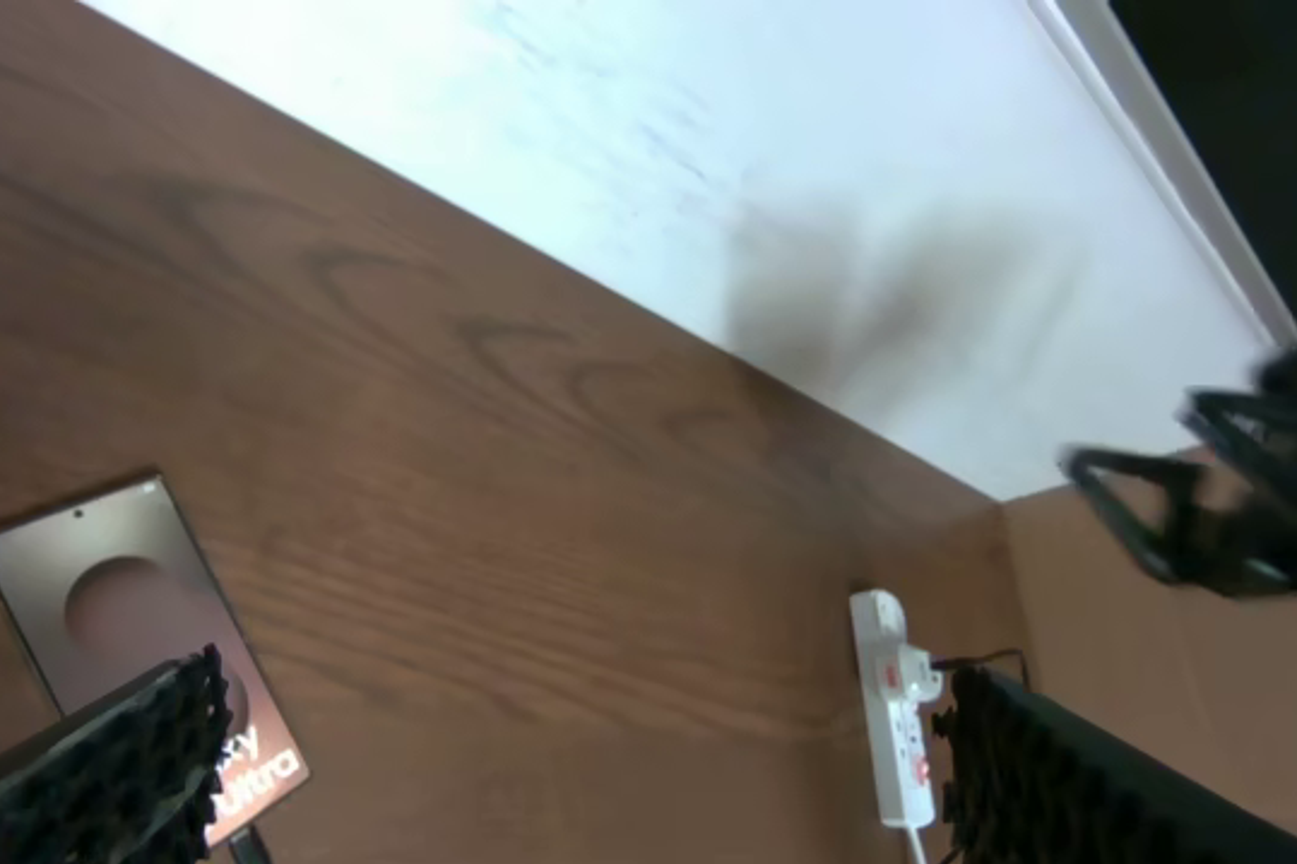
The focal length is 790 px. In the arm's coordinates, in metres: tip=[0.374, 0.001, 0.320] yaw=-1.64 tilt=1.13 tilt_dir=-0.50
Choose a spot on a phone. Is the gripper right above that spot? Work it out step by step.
Phone: at (95, 564)
Where the gripper would land: (48, 814)
Gap right in the picture ≈ -0.014 m, ignoring height (the point only appears right of the landing spot because of the viewpoint)
Gap up in the picture ≈ 0.099 m
Picture right, in the arm's axes = (cos(yaw), sin(yaw)) = (cos(-1.64), sin(-1.64)) = (-0.069, -0.998)
Picture up, in the arm's axes = (-sin(yaw), cos(yaw)) = (0.998, -0.069)
Move = gap right × picture right + gap up × picture up = -0.014 × (-0.069, -0.998) + 0.099 × (0.998, -0.069) = (0.100, 0.007) m
Target = tip + move = (0.374, 0.001) + (0.100, 0.007) = (0.474, 0.008) m
Length of the move = √(0.100² + 0.007²) = 0.100 m
Lined up (within 0.02 m)? 0.100 ≥ 0.02, so no
